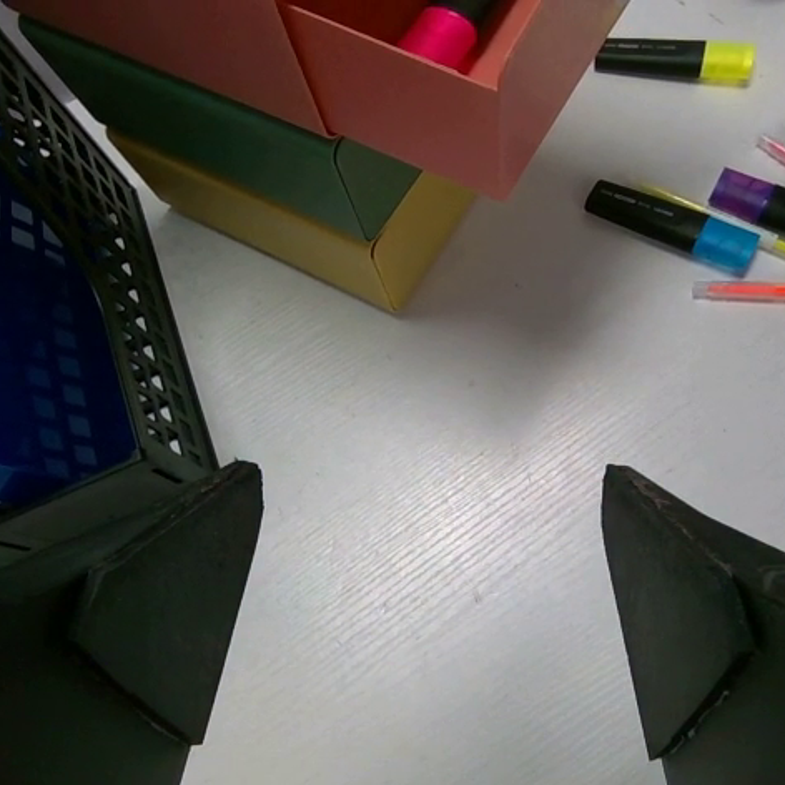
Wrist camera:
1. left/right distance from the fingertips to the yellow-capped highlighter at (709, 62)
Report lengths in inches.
7.0 to the right
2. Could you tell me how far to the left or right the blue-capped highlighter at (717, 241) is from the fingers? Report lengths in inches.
6.4 to the right
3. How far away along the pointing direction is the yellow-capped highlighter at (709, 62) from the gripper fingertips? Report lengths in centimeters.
37.7
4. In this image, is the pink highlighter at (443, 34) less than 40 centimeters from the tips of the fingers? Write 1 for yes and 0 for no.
1
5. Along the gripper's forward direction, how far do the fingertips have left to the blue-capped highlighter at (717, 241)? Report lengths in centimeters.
23.9
